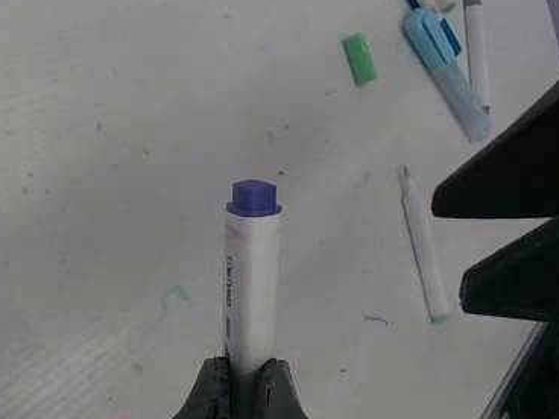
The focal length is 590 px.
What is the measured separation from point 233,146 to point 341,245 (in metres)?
0.094

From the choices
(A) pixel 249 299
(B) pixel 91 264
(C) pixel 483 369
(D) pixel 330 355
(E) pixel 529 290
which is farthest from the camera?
(C) pixel 483 369

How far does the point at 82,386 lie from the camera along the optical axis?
0.234 metres

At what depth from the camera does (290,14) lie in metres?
0.354

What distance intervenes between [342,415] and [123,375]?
146mm

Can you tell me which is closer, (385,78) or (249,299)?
(249,299)

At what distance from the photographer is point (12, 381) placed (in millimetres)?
217

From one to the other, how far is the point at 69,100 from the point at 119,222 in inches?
2.12

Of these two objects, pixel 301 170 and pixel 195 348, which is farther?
pixel 301 170

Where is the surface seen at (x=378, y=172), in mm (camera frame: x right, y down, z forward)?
(65, -24, 393)

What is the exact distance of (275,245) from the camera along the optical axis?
13.6cm

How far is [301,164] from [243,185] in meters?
0.213

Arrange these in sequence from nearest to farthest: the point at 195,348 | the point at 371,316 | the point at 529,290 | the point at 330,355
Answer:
the point at 529,290 → the point at 195,348 → the point at 330,355 → the point at 371,316

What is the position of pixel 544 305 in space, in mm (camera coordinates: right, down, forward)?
(80, 29, 175)

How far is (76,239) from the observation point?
24.3 centimetres

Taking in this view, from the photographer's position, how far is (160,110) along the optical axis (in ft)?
0.923

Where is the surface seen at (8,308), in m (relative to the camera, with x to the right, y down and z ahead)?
(-0.102, 0.037, 0.220)

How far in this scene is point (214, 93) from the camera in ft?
1.004

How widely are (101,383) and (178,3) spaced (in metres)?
0.183

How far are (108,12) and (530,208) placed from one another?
199mm

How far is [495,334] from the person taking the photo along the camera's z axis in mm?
477

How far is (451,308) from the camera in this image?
0.434 m
